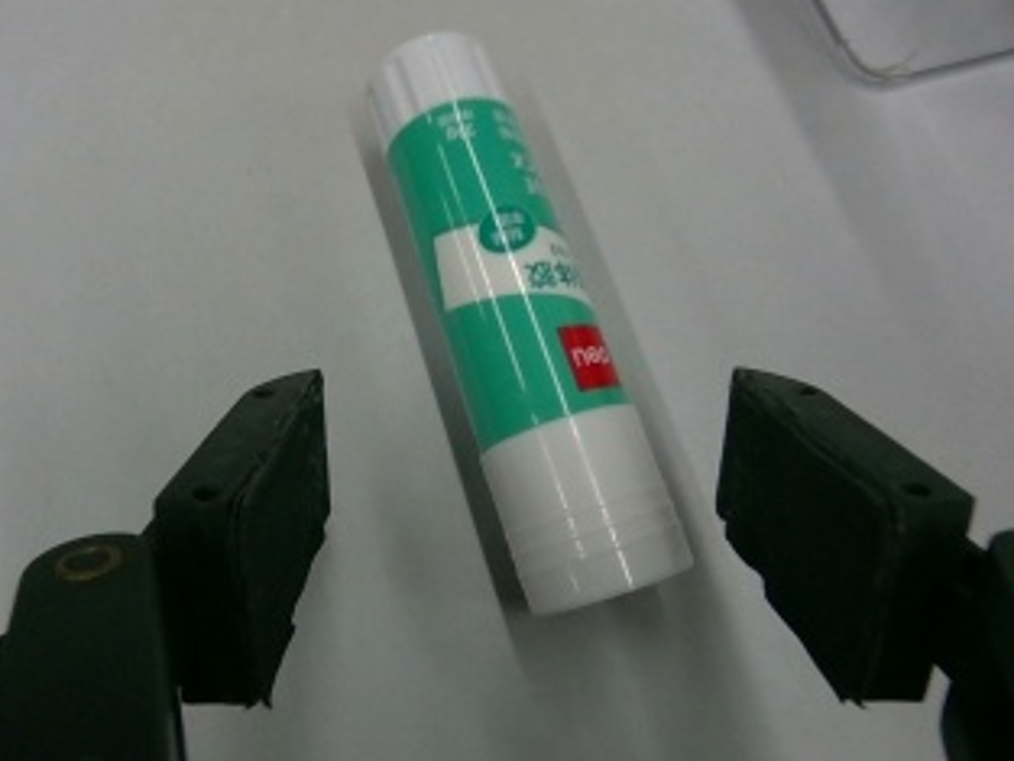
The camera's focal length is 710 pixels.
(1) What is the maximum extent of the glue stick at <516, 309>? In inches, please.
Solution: 3.7 inches
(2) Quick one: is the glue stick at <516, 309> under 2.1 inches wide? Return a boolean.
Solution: True
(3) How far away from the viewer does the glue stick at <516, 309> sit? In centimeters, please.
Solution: 10.6 centimeters
